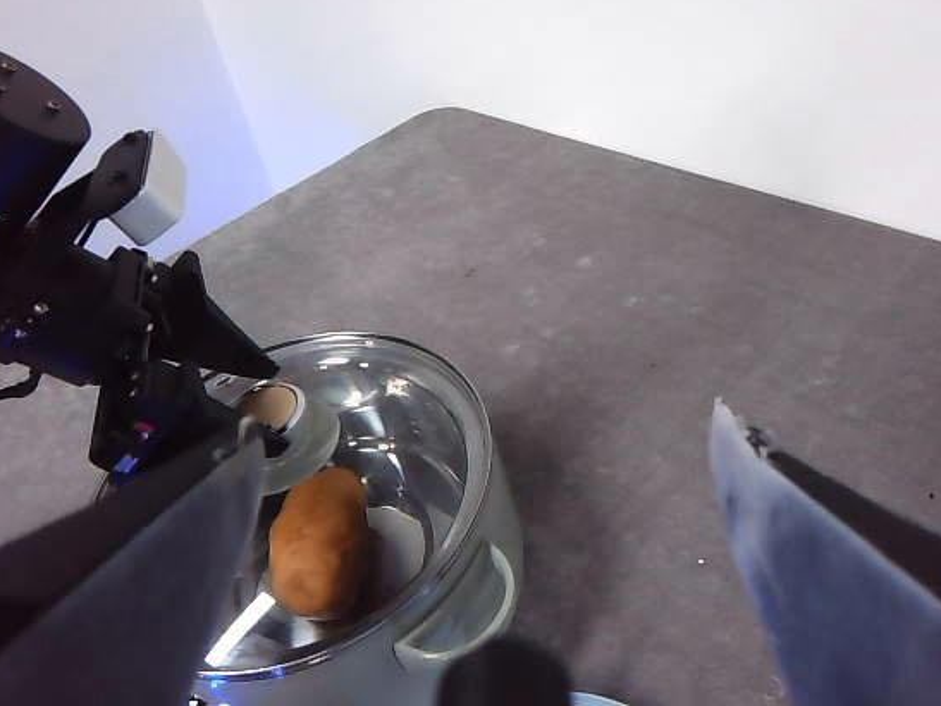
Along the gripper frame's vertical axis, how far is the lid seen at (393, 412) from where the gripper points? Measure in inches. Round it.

down: 8 in

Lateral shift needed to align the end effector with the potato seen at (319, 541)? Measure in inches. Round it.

left: 4 in

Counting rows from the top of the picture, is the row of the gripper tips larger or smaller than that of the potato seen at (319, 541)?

smaller

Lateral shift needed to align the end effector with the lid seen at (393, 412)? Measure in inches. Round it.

left: 3 in

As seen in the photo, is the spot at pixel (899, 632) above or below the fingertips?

below

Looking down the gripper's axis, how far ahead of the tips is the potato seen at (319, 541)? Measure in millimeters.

approximately 256 mm

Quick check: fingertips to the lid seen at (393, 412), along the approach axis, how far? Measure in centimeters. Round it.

approximately 36 cm

